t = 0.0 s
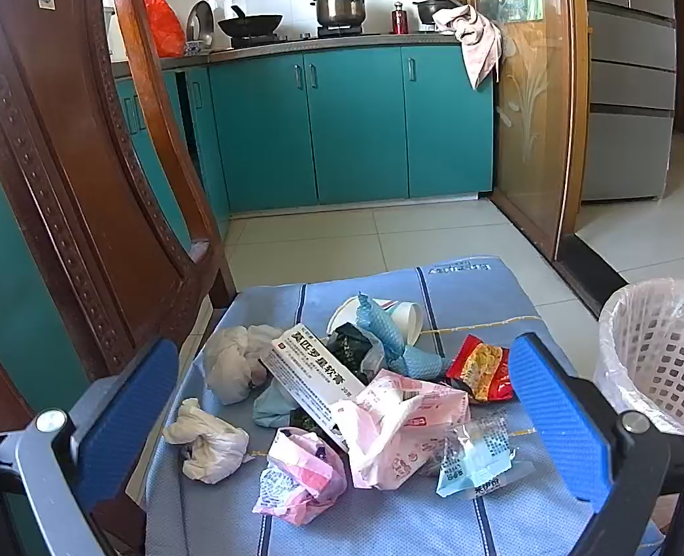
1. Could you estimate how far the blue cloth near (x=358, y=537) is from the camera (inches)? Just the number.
10.0
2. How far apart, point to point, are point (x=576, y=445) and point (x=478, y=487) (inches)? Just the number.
9.6
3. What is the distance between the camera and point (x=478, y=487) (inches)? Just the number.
10.7
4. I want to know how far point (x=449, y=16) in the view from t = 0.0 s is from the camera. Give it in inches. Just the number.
56.5
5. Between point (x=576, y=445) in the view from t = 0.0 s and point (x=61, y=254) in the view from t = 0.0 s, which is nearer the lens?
point (x=576, y=445) in the view from t = 0.0 s
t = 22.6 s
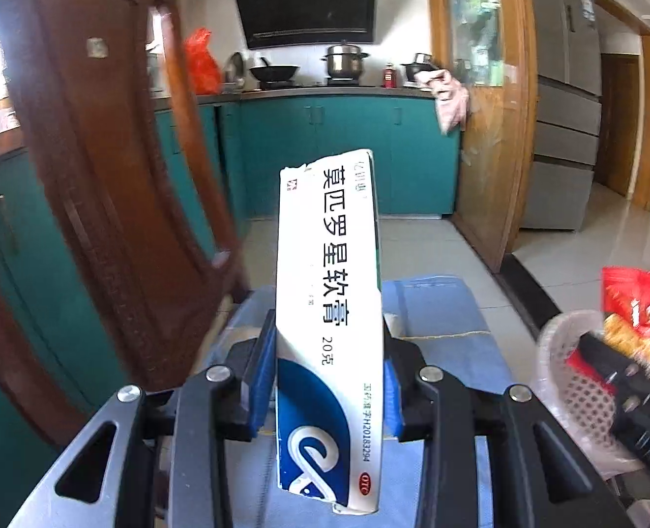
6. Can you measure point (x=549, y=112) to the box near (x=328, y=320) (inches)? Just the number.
75.5
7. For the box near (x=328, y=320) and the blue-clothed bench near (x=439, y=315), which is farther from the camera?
blue-clothed bench
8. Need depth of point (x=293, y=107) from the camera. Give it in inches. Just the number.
57.3
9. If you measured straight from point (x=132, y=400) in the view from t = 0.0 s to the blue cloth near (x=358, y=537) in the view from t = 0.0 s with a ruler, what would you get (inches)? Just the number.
9.6
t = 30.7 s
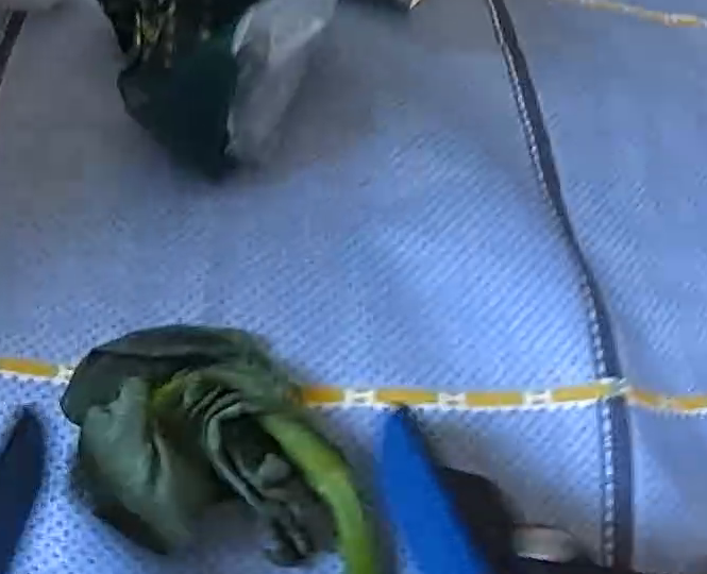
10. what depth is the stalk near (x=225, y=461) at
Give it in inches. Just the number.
4.4
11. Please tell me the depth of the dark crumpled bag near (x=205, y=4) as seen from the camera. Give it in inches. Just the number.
5.0
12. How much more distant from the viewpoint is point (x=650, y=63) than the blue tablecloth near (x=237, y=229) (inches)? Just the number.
2.4
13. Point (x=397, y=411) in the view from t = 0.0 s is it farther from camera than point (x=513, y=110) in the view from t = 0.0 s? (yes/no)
no
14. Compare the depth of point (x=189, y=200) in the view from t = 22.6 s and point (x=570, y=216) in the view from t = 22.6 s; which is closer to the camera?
point (x=189, y=200) in the view from t = 22.6 s
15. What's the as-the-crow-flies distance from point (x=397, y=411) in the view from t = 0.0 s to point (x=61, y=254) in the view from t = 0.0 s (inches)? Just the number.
10.4
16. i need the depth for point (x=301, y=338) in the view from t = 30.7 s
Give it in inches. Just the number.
5.5
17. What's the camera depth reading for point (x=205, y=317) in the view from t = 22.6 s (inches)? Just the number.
14.1
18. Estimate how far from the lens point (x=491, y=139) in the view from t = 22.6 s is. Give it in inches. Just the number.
46.9
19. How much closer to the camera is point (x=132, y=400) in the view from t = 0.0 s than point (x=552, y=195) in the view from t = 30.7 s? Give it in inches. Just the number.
3.4
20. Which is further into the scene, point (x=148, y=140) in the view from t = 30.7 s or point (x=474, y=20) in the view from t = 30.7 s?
point (x=474, y=20) in the view from t = 30.7 s
